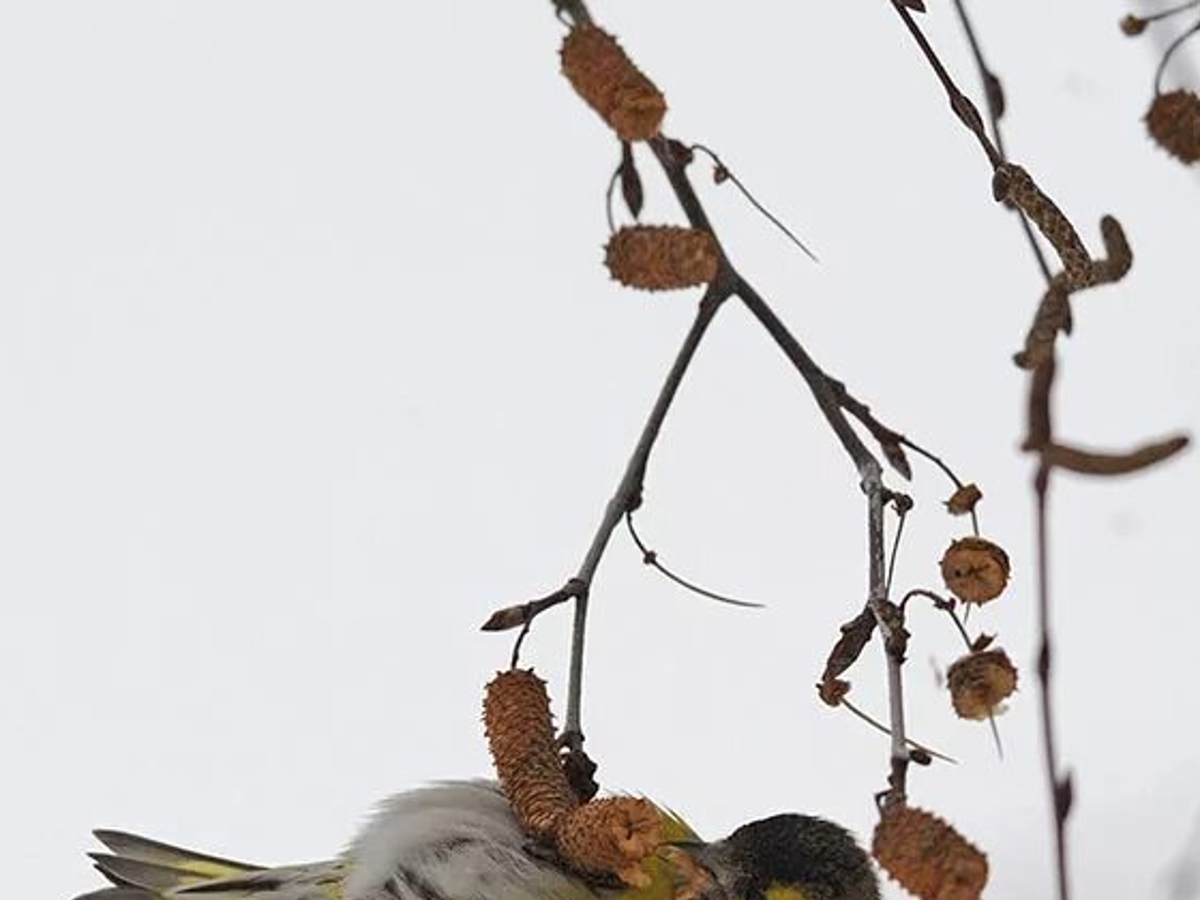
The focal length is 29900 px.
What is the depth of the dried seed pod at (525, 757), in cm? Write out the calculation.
Edge pixels: (499, 671), (552, 845)
Actual size ≈ 2.4 cm
Apparent size = sqrt((552 - 499)^2 + (845 - 671)^2) = 182 px
Depth = focal length * actual size / apparent size = 29900 * 2.4 / 182 = 394.3 cm
